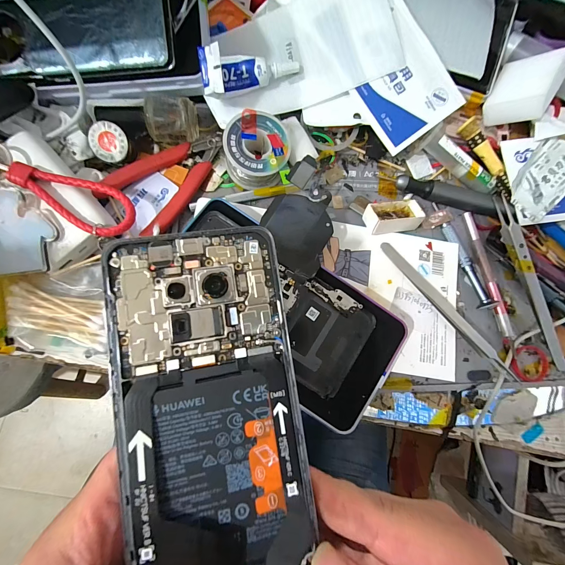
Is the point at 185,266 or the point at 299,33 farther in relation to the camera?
the point at 299,33

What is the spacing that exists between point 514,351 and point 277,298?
0.775 ft

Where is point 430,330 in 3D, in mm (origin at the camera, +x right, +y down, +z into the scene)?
(124, 41, 225)

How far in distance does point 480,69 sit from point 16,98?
0.401 metres

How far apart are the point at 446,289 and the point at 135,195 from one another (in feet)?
0.924

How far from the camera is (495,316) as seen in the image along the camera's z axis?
238mm

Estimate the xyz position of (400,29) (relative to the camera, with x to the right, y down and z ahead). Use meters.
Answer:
(0.105, -0.225, 0.242)

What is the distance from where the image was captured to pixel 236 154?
217 mm

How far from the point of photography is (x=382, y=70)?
24.3 cm

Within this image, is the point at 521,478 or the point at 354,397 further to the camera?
the point at 521,478

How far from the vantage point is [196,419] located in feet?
0.368

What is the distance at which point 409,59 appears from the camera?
0.243 m

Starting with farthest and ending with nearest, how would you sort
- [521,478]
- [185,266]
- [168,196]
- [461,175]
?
[521,478] → [461,175] → [168,196] → [185,266]

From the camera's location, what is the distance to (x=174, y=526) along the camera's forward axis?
0.104 meters

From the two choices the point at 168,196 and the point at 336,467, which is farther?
the point at 336,467

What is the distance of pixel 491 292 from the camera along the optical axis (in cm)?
24.0

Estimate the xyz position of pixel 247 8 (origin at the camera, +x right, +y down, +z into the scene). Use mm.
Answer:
(-36, -274, 274)

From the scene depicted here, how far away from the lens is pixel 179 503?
106 mm

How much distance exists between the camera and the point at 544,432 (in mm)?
231

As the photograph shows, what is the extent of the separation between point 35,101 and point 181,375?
279 millimetres

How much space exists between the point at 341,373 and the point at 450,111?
0.253m

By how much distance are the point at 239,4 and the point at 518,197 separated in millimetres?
327

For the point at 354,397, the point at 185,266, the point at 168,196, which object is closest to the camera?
the point at 185,266
